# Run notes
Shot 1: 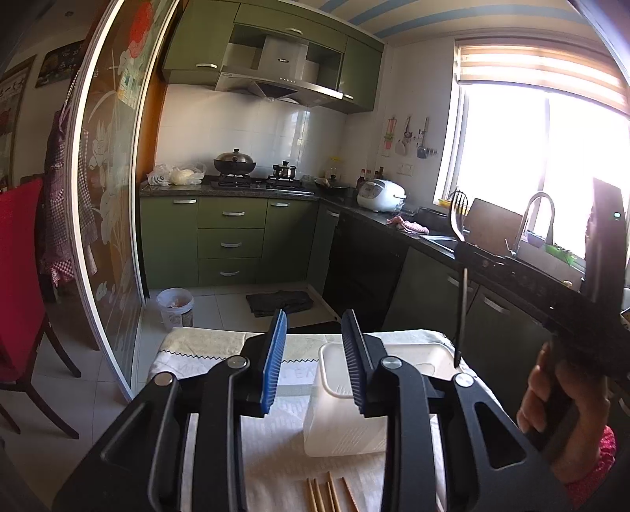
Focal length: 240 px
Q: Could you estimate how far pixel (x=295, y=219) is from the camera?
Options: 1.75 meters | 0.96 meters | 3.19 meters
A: 1.75 meters
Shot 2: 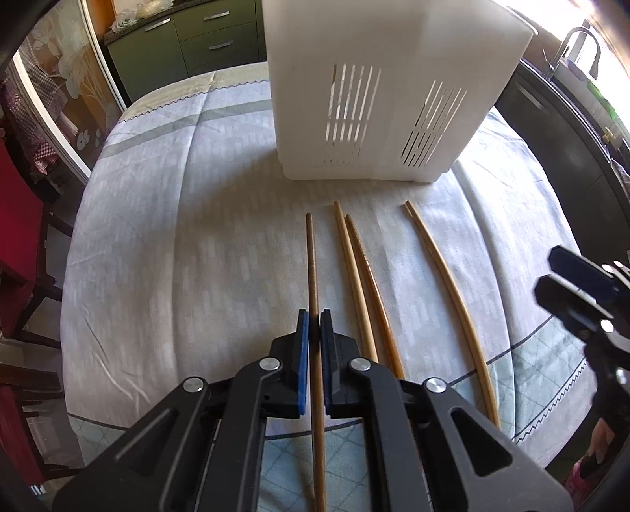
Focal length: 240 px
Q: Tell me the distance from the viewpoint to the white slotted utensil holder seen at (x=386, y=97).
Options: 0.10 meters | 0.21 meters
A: 0.10 meters
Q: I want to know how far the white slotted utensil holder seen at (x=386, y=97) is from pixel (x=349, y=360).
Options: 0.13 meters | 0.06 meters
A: 0.13 meters
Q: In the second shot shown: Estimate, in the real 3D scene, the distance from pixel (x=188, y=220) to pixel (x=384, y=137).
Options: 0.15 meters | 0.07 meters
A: 0.15 meters
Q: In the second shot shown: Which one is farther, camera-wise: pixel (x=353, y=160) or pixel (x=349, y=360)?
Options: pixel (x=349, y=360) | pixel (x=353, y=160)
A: pixel (x=353, y=160)
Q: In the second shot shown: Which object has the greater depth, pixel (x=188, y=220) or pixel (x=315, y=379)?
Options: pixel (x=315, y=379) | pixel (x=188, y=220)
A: pixel (x=188, y=220)
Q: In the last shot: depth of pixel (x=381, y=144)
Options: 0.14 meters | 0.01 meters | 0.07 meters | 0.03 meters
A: 0.14 meters
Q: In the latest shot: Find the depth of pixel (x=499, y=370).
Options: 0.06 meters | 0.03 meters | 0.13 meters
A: 0.13 meters
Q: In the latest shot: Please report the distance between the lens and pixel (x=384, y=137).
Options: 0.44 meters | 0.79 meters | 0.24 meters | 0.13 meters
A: 0.13 meters
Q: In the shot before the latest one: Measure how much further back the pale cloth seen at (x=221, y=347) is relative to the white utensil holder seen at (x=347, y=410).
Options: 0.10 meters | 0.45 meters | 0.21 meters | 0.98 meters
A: 0.21 meters
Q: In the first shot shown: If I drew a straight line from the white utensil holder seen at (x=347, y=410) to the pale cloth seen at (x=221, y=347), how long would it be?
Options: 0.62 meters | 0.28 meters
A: 0.28 meters
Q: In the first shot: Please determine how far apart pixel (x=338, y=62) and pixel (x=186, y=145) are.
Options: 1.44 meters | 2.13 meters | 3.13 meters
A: 1.44 meters
